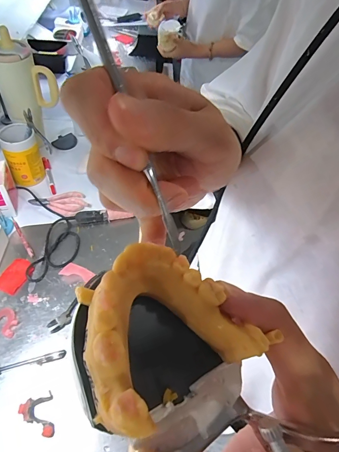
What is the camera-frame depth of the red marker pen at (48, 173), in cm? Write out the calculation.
Edge pixels: (44, 157), (55, 194)
Real size parallel to the image plane ≈ 10.2 cm
Apparent size = √((55 − 44)² + (194 − 157)²) = 39 px
Focal length ≈ 310 px
Distance = focal length × real size / apparent size = 310 × 10.2 / 39 = 81.1 cm
